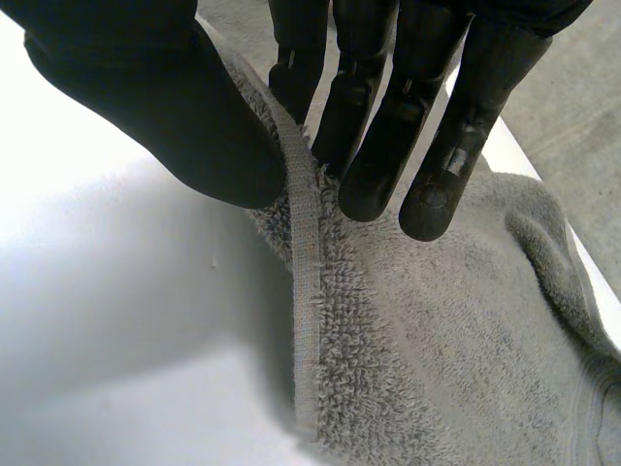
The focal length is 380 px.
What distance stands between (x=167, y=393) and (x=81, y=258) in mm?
55

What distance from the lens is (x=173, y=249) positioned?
0.15 meters

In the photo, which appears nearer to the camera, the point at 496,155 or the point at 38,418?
the point at 38,418

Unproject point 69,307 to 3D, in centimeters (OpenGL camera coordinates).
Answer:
(-7.8, -2.5, -12.5)

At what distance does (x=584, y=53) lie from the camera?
57.2 cm

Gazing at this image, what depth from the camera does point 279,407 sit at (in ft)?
0.47

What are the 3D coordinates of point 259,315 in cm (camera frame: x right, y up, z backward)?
(-1.9, -3.4, -15.4)

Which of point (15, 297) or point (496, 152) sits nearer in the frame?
point (15, 297)

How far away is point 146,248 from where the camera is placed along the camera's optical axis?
143 millimetres

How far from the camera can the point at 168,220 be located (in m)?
0.15

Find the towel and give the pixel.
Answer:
(306, 244)

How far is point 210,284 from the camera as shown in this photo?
0.15m

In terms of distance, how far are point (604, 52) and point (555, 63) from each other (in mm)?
62

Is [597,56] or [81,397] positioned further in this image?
[597,56]

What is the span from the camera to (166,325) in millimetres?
136

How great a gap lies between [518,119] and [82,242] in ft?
2.28

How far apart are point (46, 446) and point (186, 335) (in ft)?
0.16

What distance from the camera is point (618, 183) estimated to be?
0.55 m
